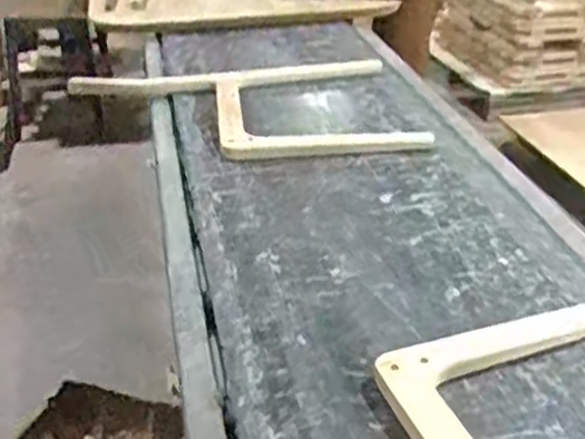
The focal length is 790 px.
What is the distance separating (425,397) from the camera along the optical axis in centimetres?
94.8

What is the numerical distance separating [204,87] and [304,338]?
0.957 meters

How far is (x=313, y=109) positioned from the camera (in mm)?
1904

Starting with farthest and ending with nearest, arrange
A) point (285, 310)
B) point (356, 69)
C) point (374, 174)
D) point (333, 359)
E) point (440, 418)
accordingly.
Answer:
point (356, 69) → point (374, 174) → point (285, 310) → point (333, 359) → point (440, 418)

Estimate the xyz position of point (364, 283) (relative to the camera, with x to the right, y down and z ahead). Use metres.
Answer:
(0.110, 0.097, 1.198)

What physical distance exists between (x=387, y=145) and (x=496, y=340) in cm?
71.7

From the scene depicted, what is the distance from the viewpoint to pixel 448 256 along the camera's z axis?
127.8 cm

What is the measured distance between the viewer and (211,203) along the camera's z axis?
144.7 cm

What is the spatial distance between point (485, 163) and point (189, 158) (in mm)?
607

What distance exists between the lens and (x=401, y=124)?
1880 millimetres

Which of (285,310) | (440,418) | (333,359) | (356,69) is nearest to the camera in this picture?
(440,418)

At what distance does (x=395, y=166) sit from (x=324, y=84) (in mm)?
516

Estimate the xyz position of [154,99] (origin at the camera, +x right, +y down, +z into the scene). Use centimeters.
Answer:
(-33.4, -29.0, 191.5)

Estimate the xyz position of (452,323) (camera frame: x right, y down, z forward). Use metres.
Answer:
(0.224, 0.145, 1.100)

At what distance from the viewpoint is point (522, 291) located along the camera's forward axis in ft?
3.842

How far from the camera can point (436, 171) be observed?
1557 millimetres

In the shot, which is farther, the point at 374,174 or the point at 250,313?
the point at 374,174

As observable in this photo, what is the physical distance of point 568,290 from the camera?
116.7cm

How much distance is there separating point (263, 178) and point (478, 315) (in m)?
0.565

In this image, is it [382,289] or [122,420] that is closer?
[382,289]

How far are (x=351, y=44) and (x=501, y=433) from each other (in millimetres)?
1635

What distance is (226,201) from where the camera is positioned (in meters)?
1.456

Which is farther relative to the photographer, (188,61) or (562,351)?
(188,61)
